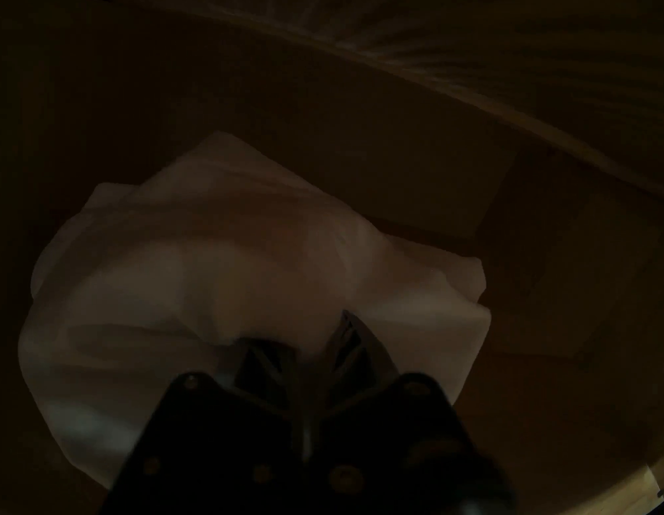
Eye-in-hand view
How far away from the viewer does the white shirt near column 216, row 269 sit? about 0.10 m
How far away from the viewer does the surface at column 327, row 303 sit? about 0.12 m
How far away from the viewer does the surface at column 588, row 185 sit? about 0.27 m
